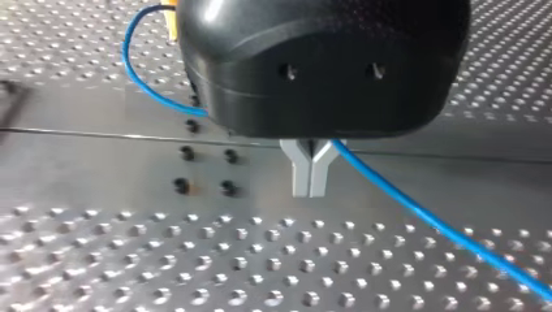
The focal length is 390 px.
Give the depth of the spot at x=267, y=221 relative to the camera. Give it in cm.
25.1 centimeters

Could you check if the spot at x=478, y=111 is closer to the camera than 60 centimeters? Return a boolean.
true

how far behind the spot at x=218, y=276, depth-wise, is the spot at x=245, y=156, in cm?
6.6 centimeters

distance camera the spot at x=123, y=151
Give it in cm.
27.7 centimeters

